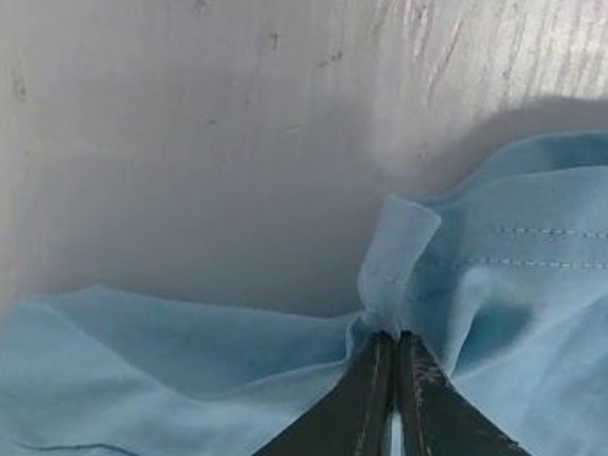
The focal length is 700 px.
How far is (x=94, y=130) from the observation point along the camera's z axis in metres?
0.174

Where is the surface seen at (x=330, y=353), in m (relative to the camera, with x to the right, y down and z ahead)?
(0.007, 0.033, 0.181)

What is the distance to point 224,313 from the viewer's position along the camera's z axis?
0.183 m

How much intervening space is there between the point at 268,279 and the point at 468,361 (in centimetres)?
5.7

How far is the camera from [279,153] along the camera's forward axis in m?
0.172

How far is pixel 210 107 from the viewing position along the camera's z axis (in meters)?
0.168

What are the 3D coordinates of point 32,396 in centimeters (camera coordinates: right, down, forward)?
(-7.4, 4.7, 20.1)

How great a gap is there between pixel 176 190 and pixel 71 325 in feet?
0.148

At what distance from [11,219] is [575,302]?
14.3 cm

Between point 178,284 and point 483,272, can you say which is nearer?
point 483,272

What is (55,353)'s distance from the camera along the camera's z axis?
195mm

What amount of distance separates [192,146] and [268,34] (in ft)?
0.108

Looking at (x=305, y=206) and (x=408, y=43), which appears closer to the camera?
(x=408, y=43)

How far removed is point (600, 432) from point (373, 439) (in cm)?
13.0

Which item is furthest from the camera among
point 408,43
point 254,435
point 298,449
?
point 254,435

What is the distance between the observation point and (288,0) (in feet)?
0.513

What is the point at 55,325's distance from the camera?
0.622 feet

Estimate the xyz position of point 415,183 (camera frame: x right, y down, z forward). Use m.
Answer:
(0.028, -0.011, 0.171)

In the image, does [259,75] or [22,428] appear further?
[22,428]

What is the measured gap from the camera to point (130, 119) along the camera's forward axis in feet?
0.564

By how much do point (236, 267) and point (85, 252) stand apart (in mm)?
39

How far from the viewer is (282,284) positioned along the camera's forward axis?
187mm

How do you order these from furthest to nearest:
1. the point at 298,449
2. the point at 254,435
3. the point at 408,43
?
the point at 254,435
the point at 408,43
the point at 298,449
